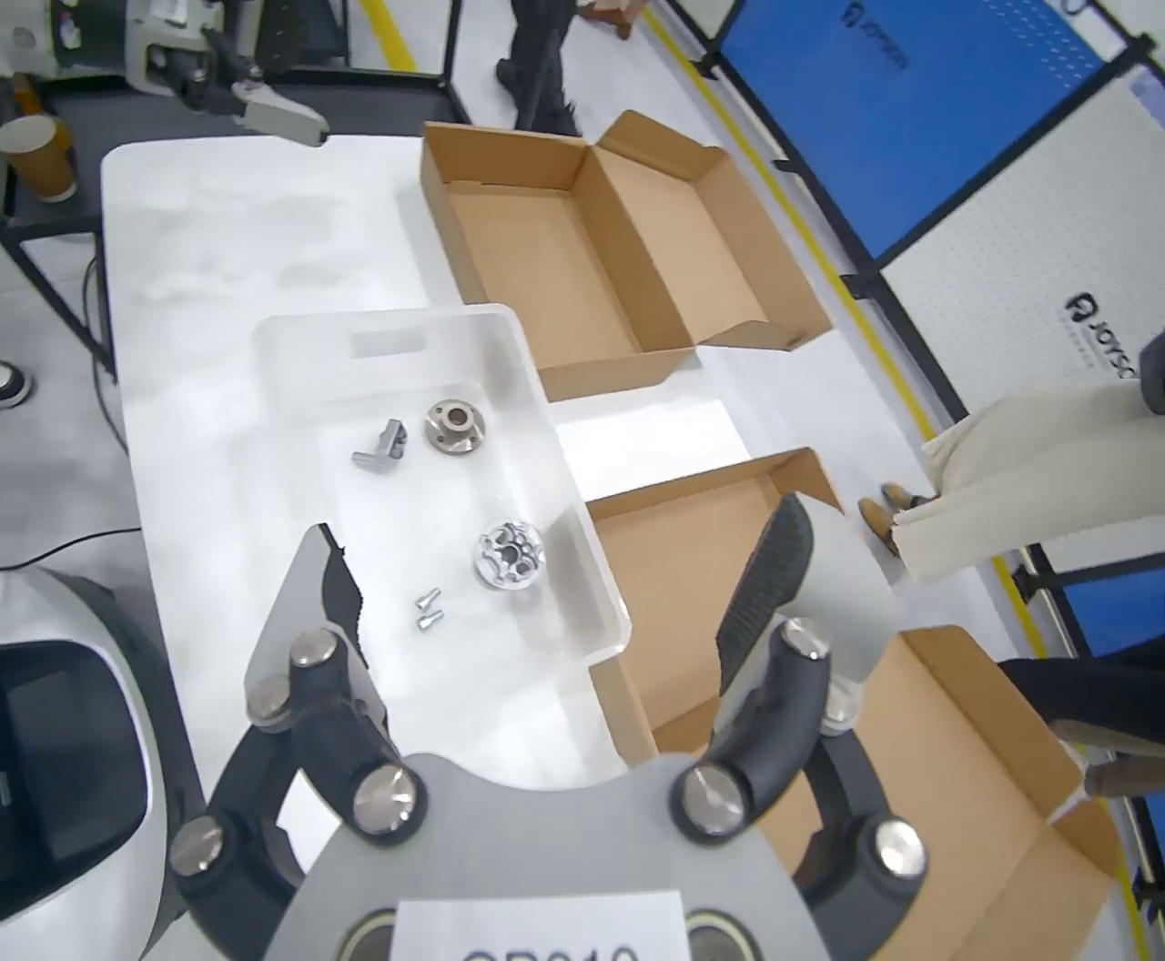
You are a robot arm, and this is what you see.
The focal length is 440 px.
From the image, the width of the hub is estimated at 5.5 cm.
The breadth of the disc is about 6.3 cm.
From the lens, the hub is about 41.3 cm away.
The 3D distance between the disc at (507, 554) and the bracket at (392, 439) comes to 14.3 cm.
